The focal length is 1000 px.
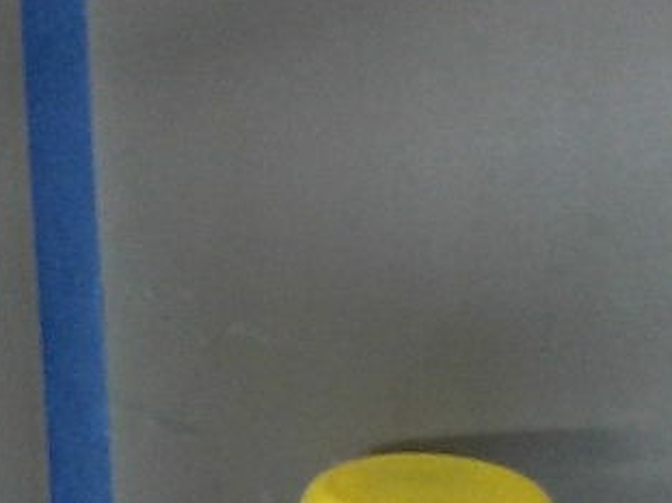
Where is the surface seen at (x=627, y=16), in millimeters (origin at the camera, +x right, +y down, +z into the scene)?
(49, -39, 170)

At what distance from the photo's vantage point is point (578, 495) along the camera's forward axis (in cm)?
17.2

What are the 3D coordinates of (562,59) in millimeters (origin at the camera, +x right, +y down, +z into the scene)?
(38, -32, 169)

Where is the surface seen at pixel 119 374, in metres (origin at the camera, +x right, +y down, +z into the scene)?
(-0.035, 0.020, 0.163)

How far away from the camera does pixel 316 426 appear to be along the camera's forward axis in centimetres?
16.7

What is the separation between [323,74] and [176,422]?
0.062 m

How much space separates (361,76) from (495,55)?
0.075ft

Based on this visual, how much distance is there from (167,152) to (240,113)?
13 millimetres

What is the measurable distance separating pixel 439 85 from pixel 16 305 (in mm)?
78

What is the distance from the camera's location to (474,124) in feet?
0.551

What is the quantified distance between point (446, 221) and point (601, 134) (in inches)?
1.20

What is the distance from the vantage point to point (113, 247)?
0.534 ft

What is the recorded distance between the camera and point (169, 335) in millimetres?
164

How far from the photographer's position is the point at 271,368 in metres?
0.166

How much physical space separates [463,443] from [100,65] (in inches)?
3.40

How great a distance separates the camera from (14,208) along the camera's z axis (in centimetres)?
16.1

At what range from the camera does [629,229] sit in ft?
0.562

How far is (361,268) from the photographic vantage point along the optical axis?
0.548 ft
